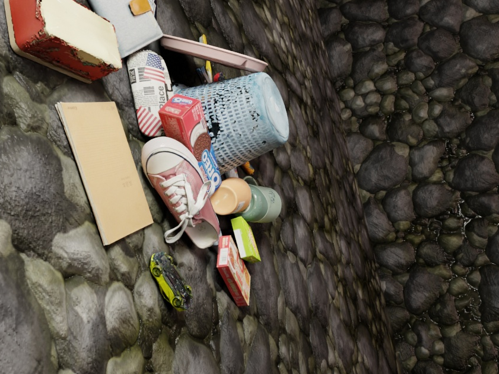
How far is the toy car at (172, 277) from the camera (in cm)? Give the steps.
Edges: (154, 253), (186, 309)
Actual size ≈ 10.5 cm
Size in pixels = √((186 - 154)² + (309 - 253)²) = 64 px
Focal length ≈ 540 px
Distance = focal length · actual size / size in pixels = 540 · 10.5 / 64 = 88.6 cm
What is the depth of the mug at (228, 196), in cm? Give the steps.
Edges: (210, 197), (251, 197)
Actual size ≈ 8.3 cm
Size in pixels = 251 - 210 = 41 px
Distance = focal length · actual size / size in pixels = 540 · 8.3 / 41 = 109.3 cm
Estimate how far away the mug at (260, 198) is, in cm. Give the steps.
Edges: (250, 176), (250, 222)
Actual size ≈ 10.3 cm
Size in pixels = 222 - 176 = 46 px
Distance = focal length · actual size / size in pixels = 540 · 10.3 / 46 = 120.9 cm
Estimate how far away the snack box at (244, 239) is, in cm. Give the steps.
Edges: (238, 216), (252, 263)
Actual size ≈ 10.6 cm
Size in pixels = √((252 - 238)² + (263 - 216)²) = 49 px
Distance = focal length · actual size / size in pixels = 540 · 10.6 / 49 = 116.8 cm
